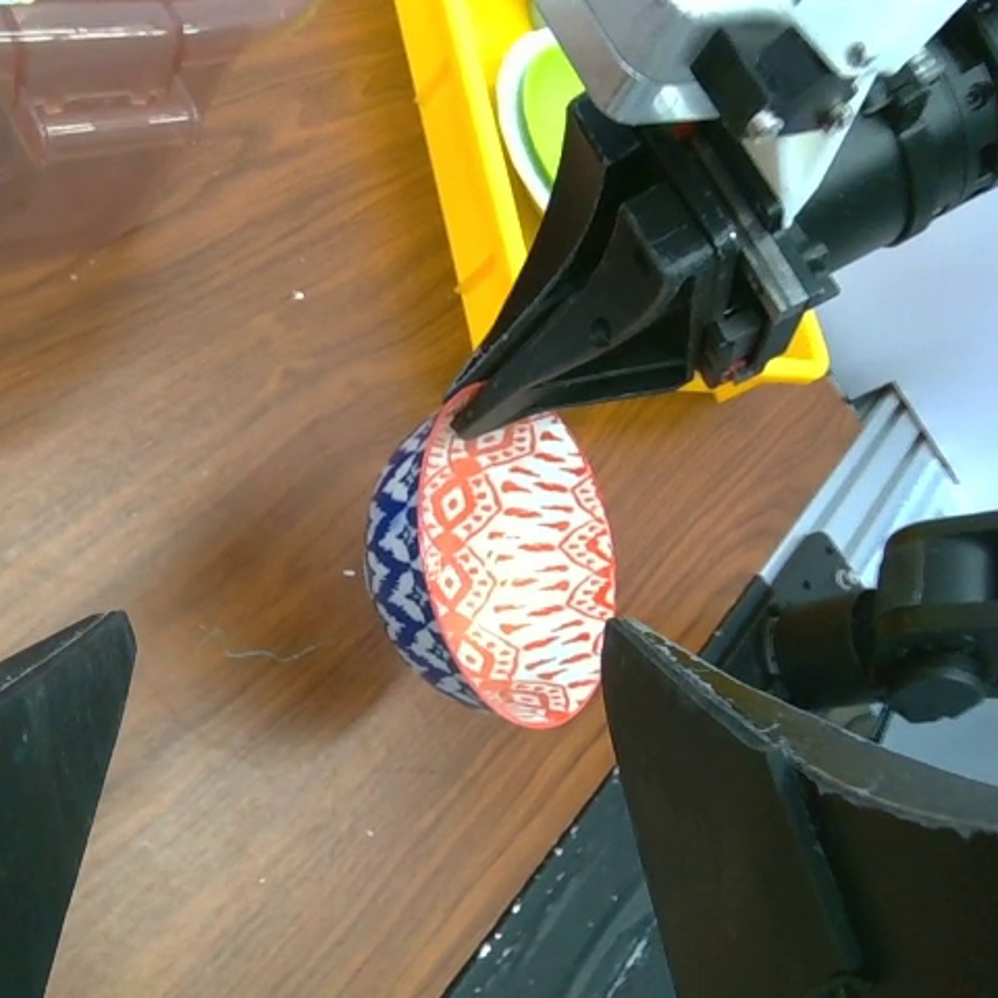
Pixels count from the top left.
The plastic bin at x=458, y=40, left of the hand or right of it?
right
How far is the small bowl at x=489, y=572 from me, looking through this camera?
12.7 in
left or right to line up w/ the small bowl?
right
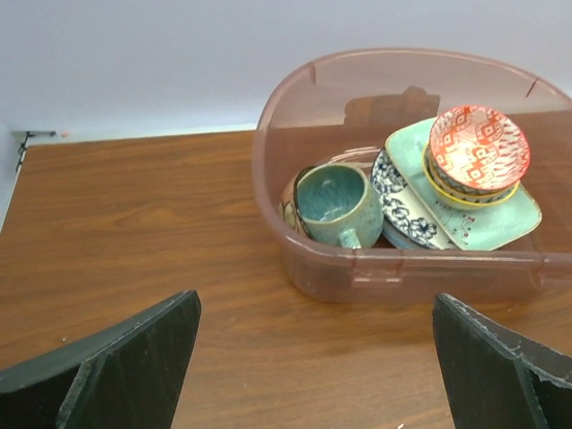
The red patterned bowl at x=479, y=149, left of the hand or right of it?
right
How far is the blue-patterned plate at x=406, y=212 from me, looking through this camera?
21.0 in
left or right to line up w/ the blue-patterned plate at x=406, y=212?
right
